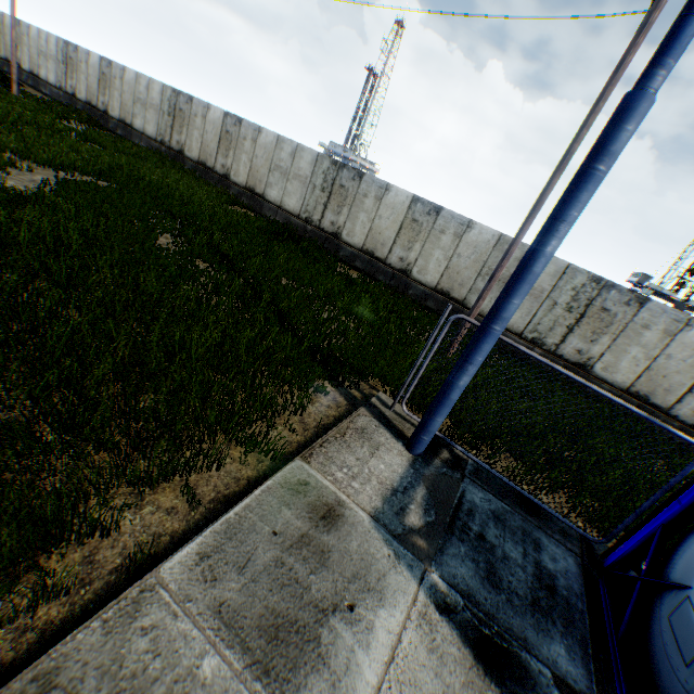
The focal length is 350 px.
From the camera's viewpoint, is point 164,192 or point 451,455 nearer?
point 451,455

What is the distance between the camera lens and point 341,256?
15711 mm

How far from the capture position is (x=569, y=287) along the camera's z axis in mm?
11781

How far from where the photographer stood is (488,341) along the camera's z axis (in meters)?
4.62

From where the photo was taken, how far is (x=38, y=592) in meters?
2.53

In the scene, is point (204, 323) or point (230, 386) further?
point (204, 323)

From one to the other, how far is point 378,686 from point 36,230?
8470mm

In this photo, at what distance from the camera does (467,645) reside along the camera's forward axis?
334 cm

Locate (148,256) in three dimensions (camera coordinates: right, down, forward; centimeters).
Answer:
(-461, -210, 804)

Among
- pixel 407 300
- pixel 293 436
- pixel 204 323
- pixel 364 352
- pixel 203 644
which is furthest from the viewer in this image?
pixel 407 300

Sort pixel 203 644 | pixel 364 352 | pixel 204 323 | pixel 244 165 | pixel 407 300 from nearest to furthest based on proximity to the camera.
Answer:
pixel 203 644
pixel 204 323
pixel 364 352
pixel 407 300
pixel 244 165

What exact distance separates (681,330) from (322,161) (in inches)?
567

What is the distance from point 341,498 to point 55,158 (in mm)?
14074

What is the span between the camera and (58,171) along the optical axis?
36.3 feet

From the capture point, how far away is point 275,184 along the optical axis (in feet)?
54.6

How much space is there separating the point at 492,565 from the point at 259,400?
3.77 metres

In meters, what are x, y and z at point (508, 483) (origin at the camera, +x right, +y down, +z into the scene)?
(2.59, 2.19, 5.59)

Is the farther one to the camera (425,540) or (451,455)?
(451,455)

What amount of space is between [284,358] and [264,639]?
14.2 feet

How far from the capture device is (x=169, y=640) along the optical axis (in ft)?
8.38

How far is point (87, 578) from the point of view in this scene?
2.82 metres

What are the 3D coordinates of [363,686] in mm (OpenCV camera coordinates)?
(134, 2706, 2762)

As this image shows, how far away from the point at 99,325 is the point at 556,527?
7.51m
